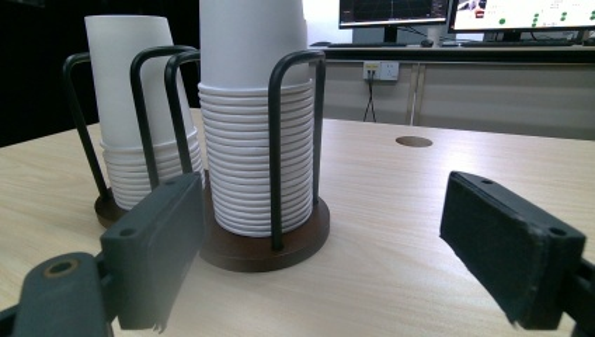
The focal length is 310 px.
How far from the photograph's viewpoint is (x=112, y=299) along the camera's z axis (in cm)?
6.5

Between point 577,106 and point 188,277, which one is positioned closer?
point 188,277

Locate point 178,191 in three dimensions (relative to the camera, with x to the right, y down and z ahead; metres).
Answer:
(-0.033, 0.007, 0.086)

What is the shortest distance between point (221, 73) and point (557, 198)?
0.998 ft

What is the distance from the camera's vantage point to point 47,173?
340mm

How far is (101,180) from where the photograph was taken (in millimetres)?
253

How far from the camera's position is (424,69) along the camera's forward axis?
146.3cm

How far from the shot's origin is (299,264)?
19.8 centimetres

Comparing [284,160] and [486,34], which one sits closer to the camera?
[284,160]

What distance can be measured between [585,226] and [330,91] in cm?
150.9

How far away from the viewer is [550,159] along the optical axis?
35.7 cm

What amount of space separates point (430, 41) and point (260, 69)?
1633mm

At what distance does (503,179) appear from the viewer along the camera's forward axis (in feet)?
1.02

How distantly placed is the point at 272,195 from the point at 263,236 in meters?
0.04

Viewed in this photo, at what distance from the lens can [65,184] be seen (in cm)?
31.5

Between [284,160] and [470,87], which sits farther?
[470,87]

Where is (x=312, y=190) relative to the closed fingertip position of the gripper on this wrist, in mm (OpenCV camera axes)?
(3, 11, 125)

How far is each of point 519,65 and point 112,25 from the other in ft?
5.25

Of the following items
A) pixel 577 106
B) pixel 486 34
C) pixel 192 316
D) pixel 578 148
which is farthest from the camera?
pixel 486 34

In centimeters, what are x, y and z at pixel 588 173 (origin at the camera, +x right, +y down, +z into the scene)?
(30.6, 0.6, 31.8)

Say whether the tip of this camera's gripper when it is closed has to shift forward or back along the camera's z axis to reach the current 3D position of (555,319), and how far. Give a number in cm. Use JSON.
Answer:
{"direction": "back", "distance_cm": 5.5}

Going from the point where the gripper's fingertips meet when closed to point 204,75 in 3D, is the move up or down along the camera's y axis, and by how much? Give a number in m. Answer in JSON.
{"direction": "up", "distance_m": 0.062}

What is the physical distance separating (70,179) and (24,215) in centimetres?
7.2

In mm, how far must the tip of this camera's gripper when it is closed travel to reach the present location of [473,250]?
54

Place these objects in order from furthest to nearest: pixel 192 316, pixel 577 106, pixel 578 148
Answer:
pixel 577 106
pixel 578 148
pixel 192 316

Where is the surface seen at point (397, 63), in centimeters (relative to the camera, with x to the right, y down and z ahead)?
(48.5, -50.1, 146.4)

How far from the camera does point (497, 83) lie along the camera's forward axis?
1.37 meters
